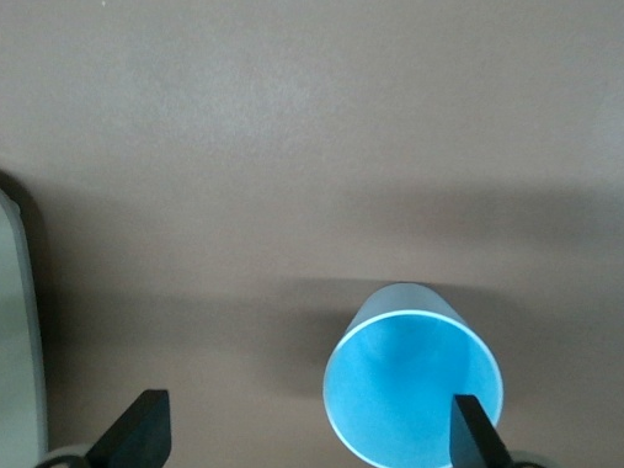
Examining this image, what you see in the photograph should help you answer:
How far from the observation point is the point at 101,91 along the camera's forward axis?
0.938 feet

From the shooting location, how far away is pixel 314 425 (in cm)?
30.1

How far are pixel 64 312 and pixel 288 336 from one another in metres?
0.146

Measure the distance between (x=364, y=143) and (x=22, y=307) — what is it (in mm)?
222

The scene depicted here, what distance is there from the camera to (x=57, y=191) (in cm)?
30.0

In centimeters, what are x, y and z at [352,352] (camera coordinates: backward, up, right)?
(-27.4, -6.9, 2.4)

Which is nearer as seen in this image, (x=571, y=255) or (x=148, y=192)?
(x=571, y=255)

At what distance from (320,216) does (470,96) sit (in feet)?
0.349

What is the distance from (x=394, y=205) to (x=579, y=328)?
0.424ft

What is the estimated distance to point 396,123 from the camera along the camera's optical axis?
0.264m

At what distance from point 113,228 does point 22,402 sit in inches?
4.54

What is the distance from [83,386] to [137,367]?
4.1 cm

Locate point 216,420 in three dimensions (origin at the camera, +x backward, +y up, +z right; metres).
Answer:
(-0.311, -0.121, -0.062)

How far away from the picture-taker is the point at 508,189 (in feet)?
0.853

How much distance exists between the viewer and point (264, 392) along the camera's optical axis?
30.3 centimetres

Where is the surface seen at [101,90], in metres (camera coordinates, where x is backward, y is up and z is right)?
(-0.286, 0.084, -0.122)

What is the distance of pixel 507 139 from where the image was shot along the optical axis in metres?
0.256

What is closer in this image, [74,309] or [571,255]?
[571,255]

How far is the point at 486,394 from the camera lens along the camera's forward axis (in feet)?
0.688

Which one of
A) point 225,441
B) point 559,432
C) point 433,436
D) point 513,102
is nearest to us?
point 433,436

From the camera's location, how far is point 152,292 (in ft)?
0.992

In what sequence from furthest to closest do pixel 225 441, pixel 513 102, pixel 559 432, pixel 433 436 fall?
pixel 225 441 > pixel 559 432 > pixel 513 102 > pixel 433 436

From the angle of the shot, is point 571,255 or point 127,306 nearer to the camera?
point 571,255
